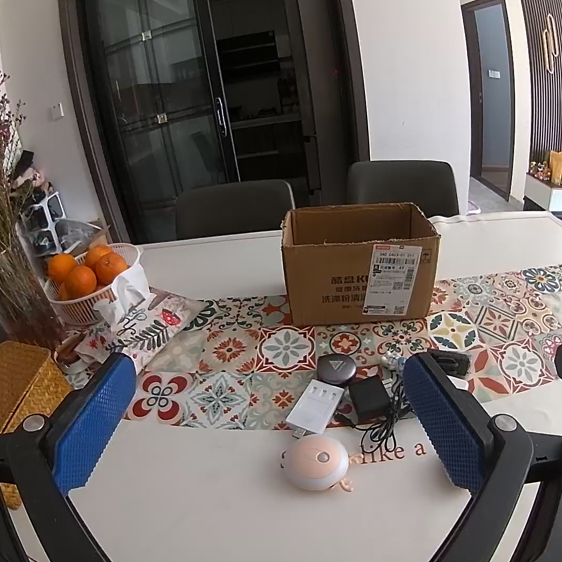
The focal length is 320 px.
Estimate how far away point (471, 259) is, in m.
0.628
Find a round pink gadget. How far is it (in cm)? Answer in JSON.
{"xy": [318, 462], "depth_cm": 29.8}
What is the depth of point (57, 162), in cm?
165.7
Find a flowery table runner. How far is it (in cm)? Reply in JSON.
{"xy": [510, 327], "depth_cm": 43.5}
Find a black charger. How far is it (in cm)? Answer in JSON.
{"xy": [371, 401], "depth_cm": 36.1}
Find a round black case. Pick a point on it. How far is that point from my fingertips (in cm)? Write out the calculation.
Where the fingertips would meet: at (268, 347), depth ~ 13.1 cm
Round black case: at (339, 370), depth ~ 41.5 cm
Ahead = object depth - fingertip depth = 41.5 - 13.1 = 28.4 cm
Right of the fingertips ~ 9.5 cm
Down from the fingertips ~ 11.0 cm
Distance = sqrt(ahead**2 + right**2 + down**2) = sqrt(28.4**2 + 9.5**2 + 11.0**2) = 31.9 cm
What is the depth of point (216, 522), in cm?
27.3
